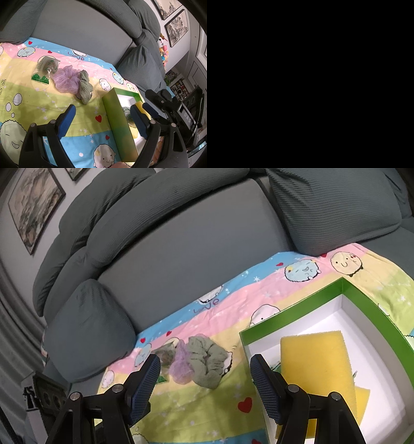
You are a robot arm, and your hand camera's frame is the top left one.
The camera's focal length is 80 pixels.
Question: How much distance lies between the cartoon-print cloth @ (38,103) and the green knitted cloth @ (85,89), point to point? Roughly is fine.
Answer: 14 centimeters.

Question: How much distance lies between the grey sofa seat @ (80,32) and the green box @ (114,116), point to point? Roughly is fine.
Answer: 48 centimeters.

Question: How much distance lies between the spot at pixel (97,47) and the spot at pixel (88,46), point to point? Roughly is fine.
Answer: 7 centimeters.

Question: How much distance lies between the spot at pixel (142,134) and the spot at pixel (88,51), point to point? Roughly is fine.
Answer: 53 centimeters.

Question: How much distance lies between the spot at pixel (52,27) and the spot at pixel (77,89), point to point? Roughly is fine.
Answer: 41 centimeters.

